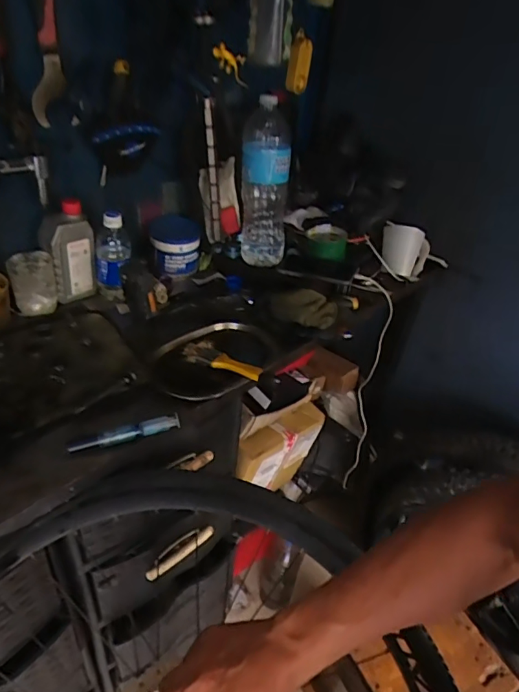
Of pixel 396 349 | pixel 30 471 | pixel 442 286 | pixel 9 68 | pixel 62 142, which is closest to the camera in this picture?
pixel 30 471

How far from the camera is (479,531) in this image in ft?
1.319

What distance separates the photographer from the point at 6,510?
1.882 feet

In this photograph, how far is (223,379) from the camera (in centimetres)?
77.5

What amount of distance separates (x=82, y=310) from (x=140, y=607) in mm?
563

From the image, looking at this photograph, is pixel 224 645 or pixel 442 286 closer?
pixel 224 645

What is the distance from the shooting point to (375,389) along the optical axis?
49.41 inches

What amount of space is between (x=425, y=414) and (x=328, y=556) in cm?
65.1

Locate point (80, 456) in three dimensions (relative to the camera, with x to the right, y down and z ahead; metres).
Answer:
(-0.230, 0.142, 0.631)

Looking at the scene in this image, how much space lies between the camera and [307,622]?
0.439 meters

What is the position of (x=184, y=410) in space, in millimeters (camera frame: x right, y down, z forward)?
(-107, 92, 697)

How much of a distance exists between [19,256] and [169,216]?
31.0cm

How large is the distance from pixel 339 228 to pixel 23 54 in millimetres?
631

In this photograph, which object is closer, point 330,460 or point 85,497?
point 85,497

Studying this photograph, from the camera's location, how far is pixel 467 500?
415 millimetres

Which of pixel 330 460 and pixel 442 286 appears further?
pixel 330 460

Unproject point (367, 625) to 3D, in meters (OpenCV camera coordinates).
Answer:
(0.093, 0.241, 0.423)

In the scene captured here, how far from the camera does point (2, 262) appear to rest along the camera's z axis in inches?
32.77

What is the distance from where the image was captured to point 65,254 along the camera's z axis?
842 mm

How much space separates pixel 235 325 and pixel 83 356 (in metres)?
0.257

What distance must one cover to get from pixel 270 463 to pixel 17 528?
0.660 meters

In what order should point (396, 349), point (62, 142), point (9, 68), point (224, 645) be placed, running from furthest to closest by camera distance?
point (396, 349)
point (62, 142)
point (9, 68)
point (224, 645)

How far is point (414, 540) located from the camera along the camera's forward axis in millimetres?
424
